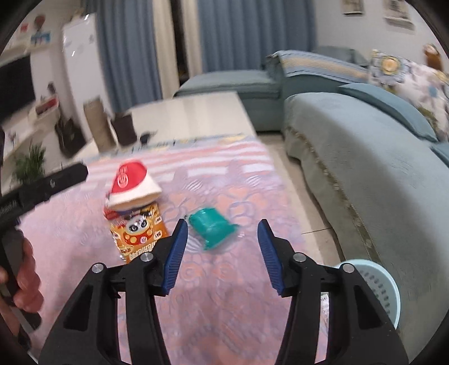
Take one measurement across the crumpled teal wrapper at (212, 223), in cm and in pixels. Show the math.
Physical span ≈ 4.7 cm
Endpoints: (203, 208), (223, 241)
Span in pixels = √((223 - 203)² + (241 - 208)²) = 39 px
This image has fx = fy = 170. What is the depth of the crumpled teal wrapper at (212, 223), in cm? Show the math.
Depth = focal length × physical span / span in pixels = 170 × 4.7 / 39 = 20.5 cm
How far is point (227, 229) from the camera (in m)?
0.199
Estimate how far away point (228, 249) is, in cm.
19.6
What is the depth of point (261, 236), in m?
0.108
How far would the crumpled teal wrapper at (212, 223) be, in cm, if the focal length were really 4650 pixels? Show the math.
Depth = focal length × physical span / span in pixels = 4650 × 4.7 / 39 = 560.4 cm
